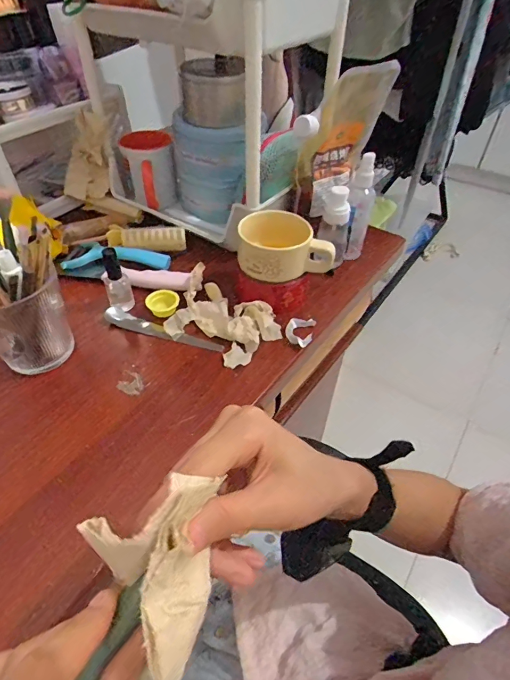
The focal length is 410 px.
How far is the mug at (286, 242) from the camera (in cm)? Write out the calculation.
Edge pixels: (237, 249), (335, 249)
Physical span ≈ 11.5 cm
Span in the image = 335 − 237 = 98 px
Depth = focal length × physical span / span in the image = 410 × 11.5 / 98 = 48.1 cm
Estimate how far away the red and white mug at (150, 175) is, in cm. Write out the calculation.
Edge pixels: (146, 130), (155, 210)
Physical span ≈ 12.4 cm
Span in the image = √((155 − 146)² + (210 − 130)²) = 81 px
Depth = focal length × physical span / span in the image = 410 × 12.4 / 81 = 62.8 cm
